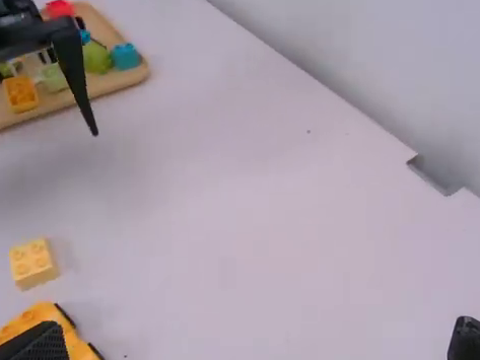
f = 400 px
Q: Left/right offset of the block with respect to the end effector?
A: 19.4 cm left
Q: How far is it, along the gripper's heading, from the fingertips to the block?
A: 21.3 cm
